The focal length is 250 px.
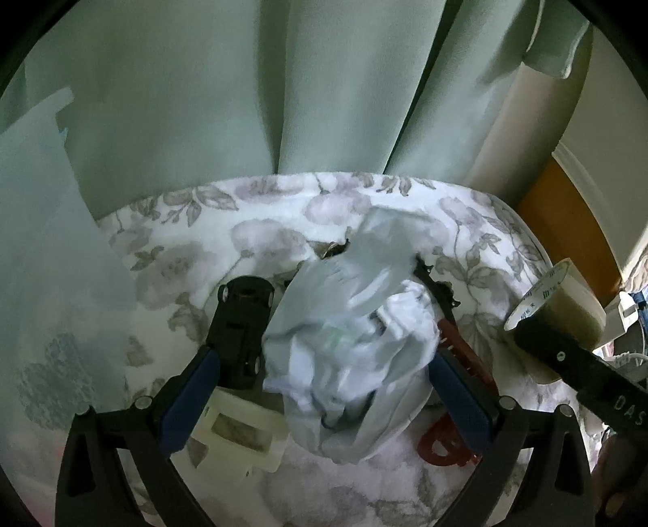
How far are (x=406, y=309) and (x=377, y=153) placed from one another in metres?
0.182

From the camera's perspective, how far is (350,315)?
0.307 ft

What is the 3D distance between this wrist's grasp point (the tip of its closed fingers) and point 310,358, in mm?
40

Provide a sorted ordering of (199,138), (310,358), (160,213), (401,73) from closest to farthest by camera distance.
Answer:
(310,358)
(401,73)
(199,138)
(160,213)

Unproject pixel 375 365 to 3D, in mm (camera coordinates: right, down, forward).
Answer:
(21, 34, 91)

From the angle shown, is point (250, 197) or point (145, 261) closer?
point (145, 261)

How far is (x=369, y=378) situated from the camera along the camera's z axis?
3.51 inches

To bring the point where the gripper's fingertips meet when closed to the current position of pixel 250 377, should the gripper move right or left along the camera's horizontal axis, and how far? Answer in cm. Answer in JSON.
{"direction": "left", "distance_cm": 3.8}

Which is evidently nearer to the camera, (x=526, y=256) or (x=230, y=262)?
(x=230, y=262)

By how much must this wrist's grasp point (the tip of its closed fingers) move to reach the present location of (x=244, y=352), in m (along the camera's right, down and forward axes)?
(-0.042, 0.005, -0.004)

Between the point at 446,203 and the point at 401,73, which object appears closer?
the point at 401,73

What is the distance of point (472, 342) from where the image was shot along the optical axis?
0.161 m

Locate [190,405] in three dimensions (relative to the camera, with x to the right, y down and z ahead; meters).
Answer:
(-0.049, 0.047, 0.074)

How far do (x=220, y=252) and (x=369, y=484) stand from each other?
199 millimetres

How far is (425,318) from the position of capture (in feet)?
0.330

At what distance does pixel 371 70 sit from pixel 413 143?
0.311ft

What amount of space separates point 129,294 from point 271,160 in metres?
0.175

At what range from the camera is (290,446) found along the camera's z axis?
12.0 centimetres

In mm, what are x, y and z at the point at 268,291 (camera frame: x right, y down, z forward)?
(-33, 8, 153)

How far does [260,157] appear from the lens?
8.33 inches

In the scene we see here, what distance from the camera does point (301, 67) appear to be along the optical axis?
0.424 ft

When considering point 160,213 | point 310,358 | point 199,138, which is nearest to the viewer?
point 310,358

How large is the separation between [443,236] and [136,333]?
28.2 cm

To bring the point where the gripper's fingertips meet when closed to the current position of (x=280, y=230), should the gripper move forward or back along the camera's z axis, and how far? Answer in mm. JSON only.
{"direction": "forward", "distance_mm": 77}

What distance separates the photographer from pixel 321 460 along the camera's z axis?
0.116 meters

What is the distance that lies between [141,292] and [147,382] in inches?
2.95

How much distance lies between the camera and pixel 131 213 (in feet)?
0.674
